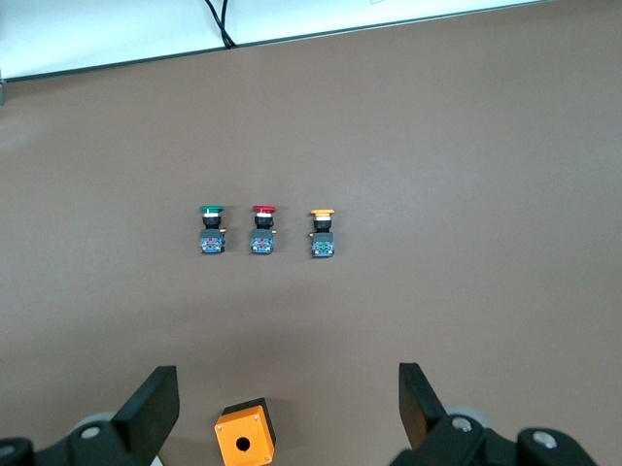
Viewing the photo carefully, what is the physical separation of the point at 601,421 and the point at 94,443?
799 millimetres

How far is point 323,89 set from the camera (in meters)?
0.640

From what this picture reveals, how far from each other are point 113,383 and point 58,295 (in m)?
0.180

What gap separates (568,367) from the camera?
62.8cm

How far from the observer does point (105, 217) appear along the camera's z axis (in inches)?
25.43

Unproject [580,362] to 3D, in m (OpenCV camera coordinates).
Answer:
(0.451, 0.216, 0.628)

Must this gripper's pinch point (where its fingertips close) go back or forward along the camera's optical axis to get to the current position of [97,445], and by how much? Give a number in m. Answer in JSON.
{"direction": "back", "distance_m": 0.066}

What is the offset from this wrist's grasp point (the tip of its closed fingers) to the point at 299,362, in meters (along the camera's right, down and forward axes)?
(-0.012, 0.158, 0.475)

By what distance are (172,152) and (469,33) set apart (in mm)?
548

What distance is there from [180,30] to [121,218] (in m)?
0.336

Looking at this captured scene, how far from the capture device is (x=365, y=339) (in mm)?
637

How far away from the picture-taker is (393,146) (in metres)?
0.637

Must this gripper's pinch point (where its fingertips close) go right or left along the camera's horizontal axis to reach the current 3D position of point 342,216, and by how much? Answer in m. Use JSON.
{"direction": "right", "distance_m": 0.060}

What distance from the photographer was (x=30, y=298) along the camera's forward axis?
647mm

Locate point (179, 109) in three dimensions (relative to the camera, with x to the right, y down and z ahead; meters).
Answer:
(-0.231, -0.216, 0.645)

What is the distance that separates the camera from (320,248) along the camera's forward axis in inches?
24.00

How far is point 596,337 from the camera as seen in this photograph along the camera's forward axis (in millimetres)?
627

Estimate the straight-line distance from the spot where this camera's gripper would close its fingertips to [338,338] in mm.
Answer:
491

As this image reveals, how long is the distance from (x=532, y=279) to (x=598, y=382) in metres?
0.206

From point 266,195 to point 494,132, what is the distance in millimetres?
400

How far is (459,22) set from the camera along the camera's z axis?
63.6 centimetres

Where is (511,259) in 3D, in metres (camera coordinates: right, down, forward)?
(0.335, 0.043, 0.632)
